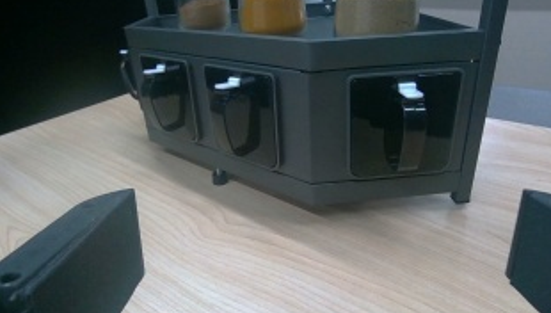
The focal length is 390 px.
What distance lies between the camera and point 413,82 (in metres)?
0.28

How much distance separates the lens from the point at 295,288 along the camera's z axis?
269 mm

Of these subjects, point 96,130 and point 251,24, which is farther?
point 96,130

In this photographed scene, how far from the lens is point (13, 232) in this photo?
362 millimetres

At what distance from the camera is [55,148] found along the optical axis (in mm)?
551

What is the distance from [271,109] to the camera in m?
0.32

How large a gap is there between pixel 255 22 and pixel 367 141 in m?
0.16

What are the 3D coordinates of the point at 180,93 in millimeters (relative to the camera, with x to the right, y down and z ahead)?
(-95, -63, 396)

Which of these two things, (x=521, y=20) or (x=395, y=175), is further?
(x=521, y=20)

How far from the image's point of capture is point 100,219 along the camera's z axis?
76 millimetres

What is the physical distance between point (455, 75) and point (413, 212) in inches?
4.90

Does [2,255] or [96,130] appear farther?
[96,130]

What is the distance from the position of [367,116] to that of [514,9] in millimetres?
1382

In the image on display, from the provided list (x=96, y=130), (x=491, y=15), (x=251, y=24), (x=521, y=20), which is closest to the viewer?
(x=491, y=15)

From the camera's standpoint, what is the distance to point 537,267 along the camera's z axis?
0.274ft

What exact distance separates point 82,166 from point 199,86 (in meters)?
0.21

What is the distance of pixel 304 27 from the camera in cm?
38.8

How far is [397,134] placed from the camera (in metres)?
0.28

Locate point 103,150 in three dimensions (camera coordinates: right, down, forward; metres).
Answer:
(-0.230, -0.008, 0.529)

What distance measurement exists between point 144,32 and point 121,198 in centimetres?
36.3

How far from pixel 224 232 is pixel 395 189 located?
5.96 inches

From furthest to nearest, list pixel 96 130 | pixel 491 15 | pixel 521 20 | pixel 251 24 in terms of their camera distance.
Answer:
pixel 521 20 > pixel 96 130 > pixel 251 24 > pixel 491 15

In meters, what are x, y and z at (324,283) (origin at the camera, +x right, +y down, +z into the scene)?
(0.035, 0.091, 0.271)
